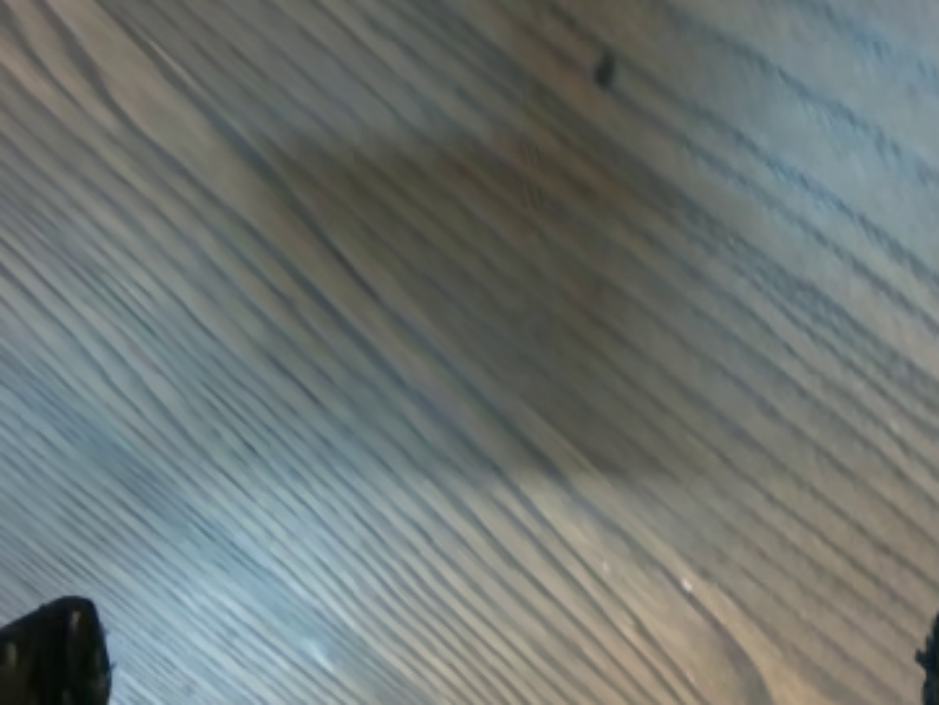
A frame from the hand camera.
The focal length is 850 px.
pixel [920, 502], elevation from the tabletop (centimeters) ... 0.0
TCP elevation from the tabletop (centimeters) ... 9.1
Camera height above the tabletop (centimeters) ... 17.0
